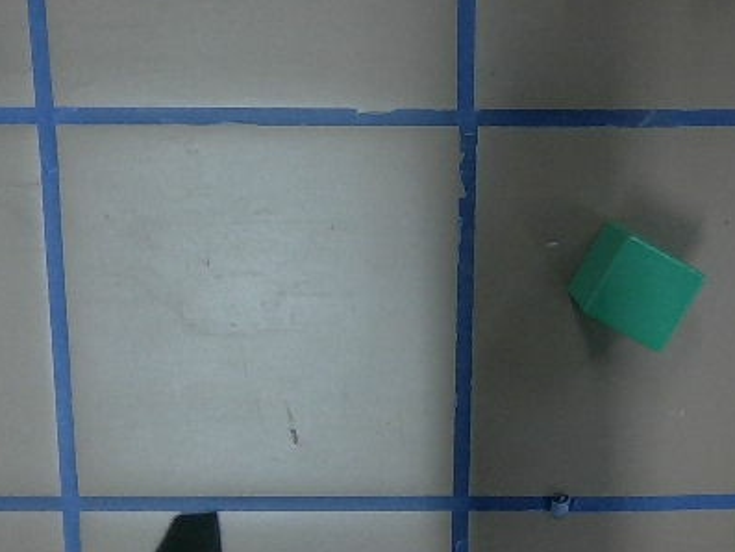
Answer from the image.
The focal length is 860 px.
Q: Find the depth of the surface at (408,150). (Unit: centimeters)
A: 49.0 centimeters
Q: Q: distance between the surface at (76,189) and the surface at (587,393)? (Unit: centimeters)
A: 32.5 centimeters
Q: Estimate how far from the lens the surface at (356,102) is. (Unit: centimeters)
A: 48.4 centimeters
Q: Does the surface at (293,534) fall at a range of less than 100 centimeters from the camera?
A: Yes
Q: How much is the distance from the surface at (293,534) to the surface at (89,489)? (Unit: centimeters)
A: 12.8 centimeters
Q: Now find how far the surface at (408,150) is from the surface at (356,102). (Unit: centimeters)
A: 4.0 centimeters
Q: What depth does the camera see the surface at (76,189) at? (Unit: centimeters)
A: 50.2 centimeters
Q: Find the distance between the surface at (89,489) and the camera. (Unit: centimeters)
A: 54.7 centimeters
